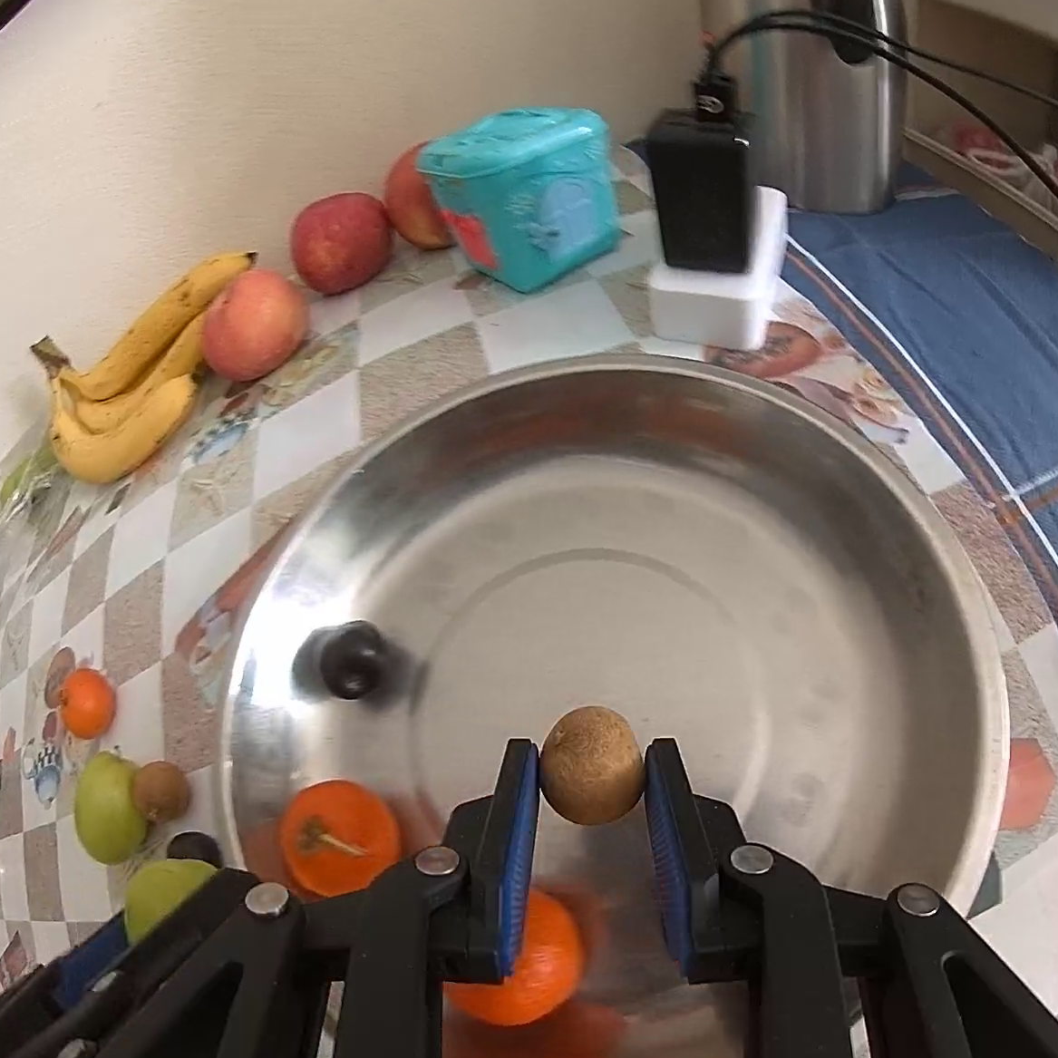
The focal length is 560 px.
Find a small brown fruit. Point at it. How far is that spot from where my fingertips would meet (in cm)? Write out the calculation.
Where the fingertips would meet: pixel (589, 766), depth ≈ 12.9 cm
Small brown fruit: pixel (589, 752), depth ≈ 11.0 cm
Forward = object depth - fingertip depth = 11.0 - 12.9 = -1.9 cm
Right of the fingertips ≈ 0.0 cm
Down from the fingertips ≈ -0.8 cm
Distance = √(forward² + right² + down²) = √((-1.9)² + 0.0² + (-0.8)²) = 2.1 cm
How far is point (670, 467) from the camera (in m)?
0.183
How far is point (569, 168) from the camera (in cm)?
19.6
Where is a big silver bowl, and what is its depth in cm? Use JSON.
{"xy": [670, 544], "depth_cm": 17.8}
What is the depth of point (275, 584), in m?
0.170
